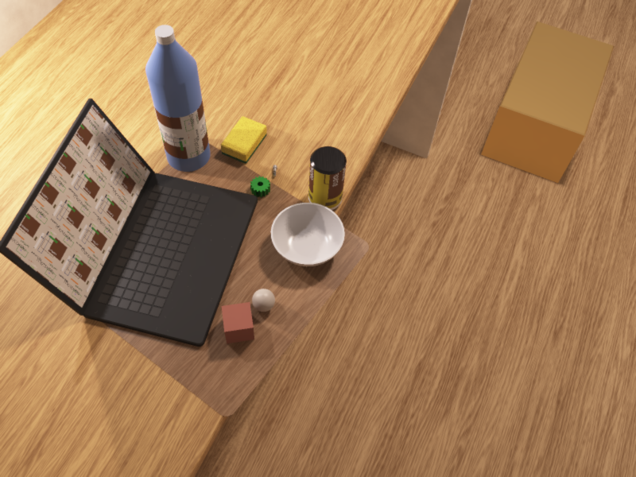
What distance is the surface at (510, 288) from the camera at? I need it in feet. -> 6.9
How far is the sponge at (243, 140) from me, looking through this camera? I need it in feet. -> 4.3
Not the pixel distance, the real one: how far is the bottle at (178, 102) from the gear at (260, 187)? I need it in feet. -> 0.7
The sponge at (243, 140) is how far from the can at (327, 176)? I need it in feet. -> 0.8
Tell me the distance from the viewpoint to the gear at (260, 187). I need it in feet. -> 4.1
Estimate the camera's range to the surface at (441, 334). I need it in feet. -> 6.6
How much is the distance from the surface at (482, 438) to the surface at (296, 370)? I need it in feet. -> 1.8
